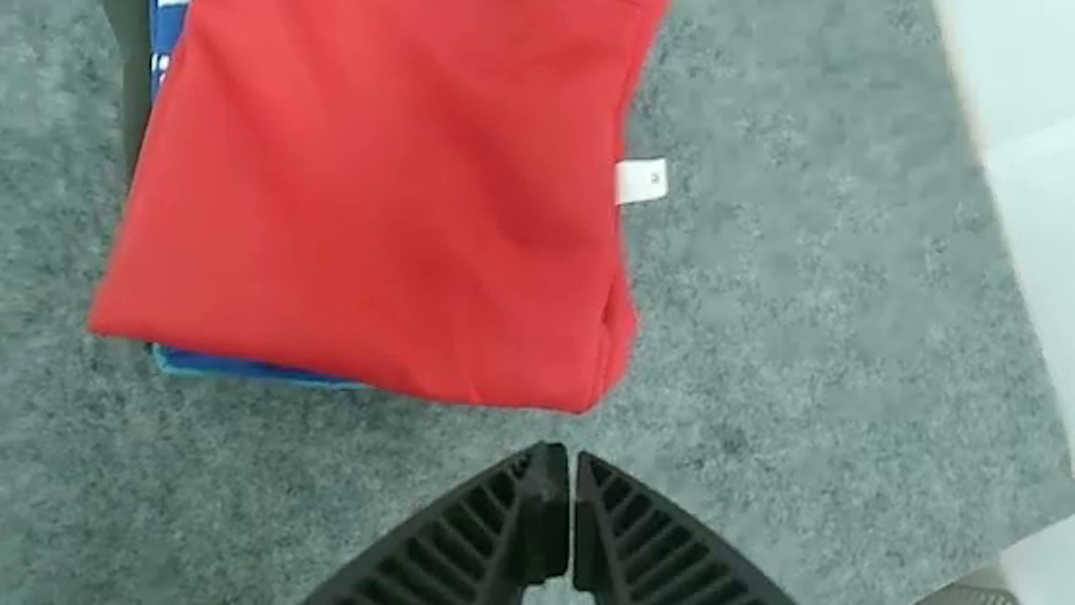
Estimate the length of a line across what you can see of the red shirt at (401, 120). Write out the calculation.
Actual span ≈ 13.9 cm
Opposite edges: (153, 88), (621, 149)
Span in pixels = √((621 − 153)² + (149 − 88)²) = 472 px
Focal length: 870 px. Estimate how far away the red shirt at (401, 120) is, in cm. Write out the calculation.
Depth = focal length × actual span / span in pixels = 870 × 13.9 / 472 = 25.6 cm
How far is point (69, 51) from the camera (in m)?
0.284
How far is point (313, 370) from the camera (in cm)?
25.5
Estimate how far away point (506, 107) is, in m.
0.270
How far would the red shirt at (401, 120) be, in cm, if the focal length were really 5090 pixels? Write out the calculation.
Depth = focal length × actual span / span in pixels = 5090 × 13.9 / 472 = 149.9 cm
